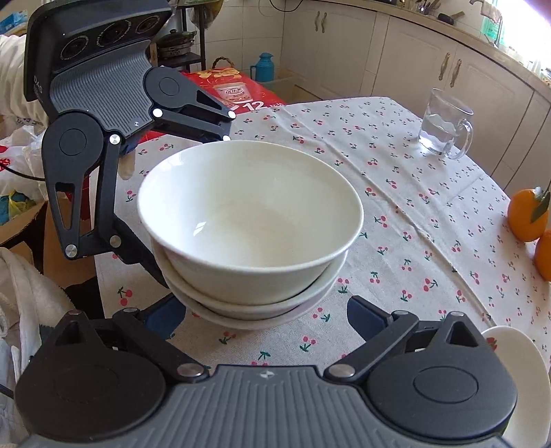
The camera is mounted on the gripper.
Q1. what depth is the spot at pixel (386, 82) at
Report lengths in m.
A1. About 1.012 m

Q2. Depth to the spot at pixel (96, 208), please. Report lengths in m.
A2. About 0.121 m

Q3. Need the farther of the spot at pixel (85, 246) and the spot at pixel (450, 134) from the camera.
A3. The spot at pixel (450, 134)

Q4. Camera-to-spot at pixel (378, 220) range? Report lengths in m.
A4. About 0.243 m

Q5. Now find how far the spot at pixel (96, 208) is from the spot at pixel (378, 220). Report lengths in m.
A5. About 0.242 m

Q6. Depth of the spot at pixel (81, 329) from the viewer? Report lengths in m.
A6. About 0.065 m

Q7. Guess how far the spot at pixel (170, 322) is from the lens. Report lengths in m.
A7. About 0.108 m

